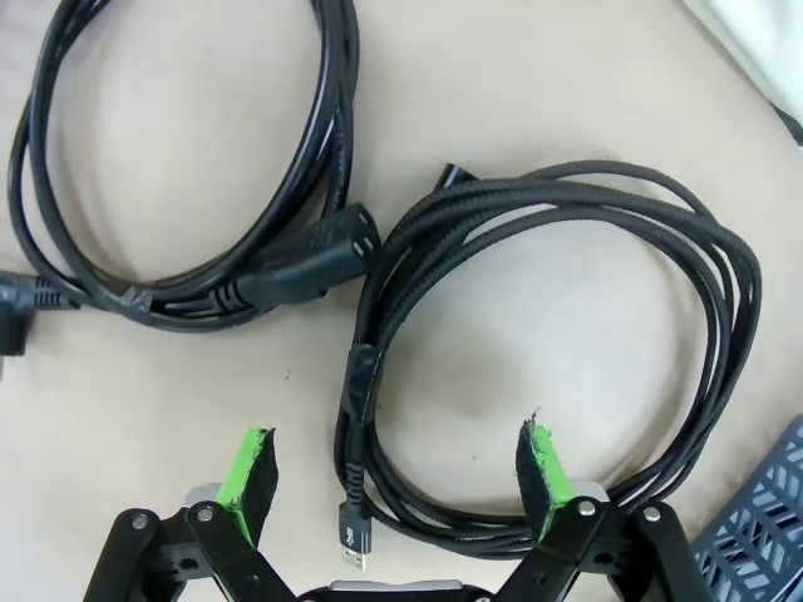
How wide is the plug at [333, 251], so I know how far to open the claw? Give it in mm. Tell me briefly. That'd be about 20 millimeters.
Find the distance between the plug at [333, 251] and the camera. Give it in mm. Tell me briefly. I'd say 123 millimeters.
